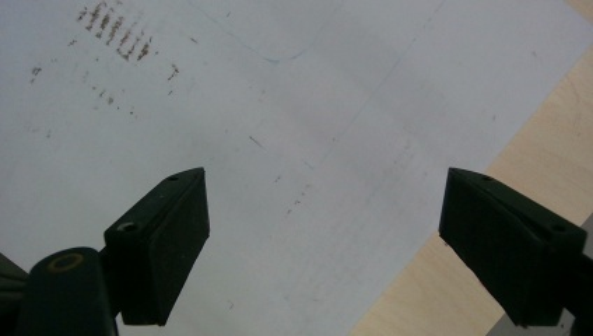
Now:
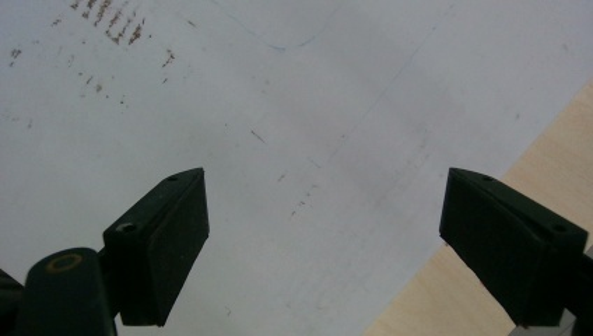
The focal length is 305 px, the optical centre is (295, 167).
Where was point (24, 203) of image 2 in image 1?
[43, 207]
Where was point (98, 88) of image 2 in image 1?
[110, 101]
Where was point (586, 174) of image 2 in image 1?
[562, 170]
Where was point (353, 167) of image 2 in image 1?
[343, 167]
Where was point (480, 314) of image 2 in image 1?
[468, 304]
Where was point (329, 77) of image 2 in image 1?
[319, 86]
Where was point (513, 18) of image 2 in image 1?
[486, 29]
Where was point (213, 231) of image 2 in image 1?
[213, 231]
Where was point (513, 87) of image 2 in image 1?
[489, 91]
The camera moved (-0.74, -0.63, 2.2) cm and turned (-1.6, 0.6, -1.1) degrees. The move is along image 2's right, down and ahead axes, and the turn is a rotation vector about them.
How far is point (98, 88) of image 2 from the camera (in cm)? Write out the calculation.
Match in image 1: (110, 101)
Lens distortion: small
With the camera's turn undone = (110, 101) rotated by (1.6, -0.6, 1.1) degrees = (106, 88)
Shift in x = 106 - 98 = 8 px, too small to triangulate
Depth ~ 25.6 cm
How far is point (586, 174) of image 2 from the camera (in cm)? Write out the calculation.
Match in image 1: (562, 170)
Lens distortion: small
With the camera's turn undone = (562, 170) rotated by (1.6, -0.6, 1.1) degrees = (556, 167)
Shift in x = 556 - 586 = -30 px
Pixels from centre = 556 - 295 = 261 px
Depth = (focal length * move right - pixels from centre * move ahead) / shift = (305 * (-0.74) - 261 * 2.2) / (-30) = (-225.7 - 574.2) / (-30) = -799.9 / (-30) = 26.7 cm
